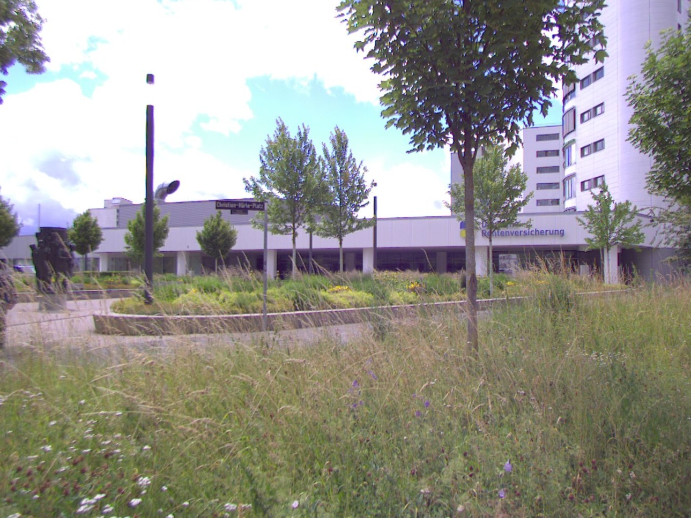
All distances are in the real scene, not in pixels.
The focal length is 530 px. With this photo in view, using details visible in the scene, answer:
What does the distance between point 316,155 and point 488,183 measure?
22.2 feet

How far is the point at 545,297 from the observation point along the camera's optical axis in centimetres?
882

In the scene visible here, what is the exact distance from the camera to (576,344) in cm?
638

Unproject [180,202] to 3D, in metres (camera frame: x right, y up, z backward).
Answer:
(-19.35, 6.41, -63.89)

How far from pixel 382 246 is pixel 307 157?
27.5 meters

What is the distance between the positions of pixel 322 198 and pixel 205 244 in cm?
2438

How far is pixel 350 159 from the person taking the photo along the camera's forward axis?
77.8 feet

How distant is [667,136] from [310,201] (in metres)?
12.1

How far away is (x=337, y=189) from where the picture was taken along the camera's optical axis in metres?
22.4

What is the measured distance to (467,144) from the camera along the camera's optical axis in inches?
229

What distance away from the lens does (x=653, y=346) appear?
6243mm

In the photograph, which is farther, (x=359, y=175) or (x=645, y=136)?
(x=359, y=175)

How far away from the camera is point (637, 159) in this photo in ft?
145

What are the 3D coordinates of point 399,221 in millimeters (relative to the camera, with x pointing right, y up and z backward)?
(4589, 3036, -44836)

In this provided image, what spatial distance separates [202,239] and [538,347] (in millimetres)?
38579

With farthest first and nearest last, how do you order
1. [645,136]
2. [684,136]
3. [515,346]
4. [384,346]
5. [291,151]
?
1. [291,151]
2. [645,136]
3. [684,136]
4. [384,346]
5. [515,346]

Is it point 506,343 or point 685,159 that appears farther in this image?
point 685,159

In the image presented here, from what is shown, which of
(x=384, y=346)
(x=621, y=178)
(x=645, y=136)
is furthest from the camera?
(x=621, y=178)

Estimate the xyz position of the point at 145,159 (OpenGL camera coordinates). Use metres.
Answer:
(-5.03, 2.42, -13.71)

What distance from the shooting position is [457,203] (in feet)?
69.5

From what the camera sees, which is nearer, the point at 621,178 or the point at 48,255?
the point at 48,255

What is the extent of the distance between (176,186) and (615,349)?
219 feet

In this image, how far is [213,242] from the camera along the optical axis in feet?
139
